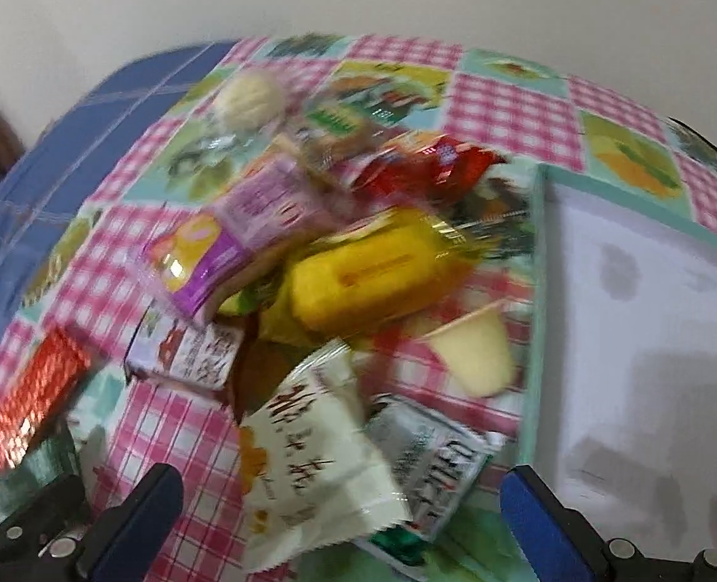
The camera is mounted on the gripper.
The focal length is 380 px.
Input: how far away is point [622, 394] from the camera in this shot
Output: roughly 16.8 cm
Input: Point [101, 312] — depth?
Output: roughly 21.7 cm
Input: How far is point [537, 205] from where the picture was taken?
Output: roughly 20.6 cm
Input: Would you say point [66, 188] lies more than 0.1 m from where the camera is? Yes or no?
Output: yes
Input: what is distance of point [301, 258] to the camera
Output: roughly 18.1 cm
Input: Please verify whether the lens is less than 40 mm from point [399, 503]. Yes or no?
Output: no
